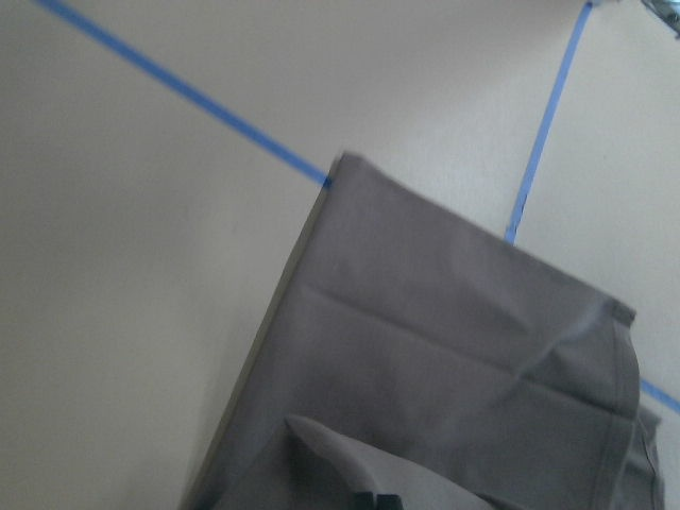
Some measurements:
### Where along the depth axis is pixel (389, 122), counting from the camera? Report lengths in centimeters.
39.9 cm

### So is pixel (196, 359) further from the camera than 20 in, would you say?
no

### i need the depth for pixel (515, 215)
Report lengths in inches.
16.5 in

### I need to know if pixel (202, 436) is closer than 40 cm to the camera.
yes

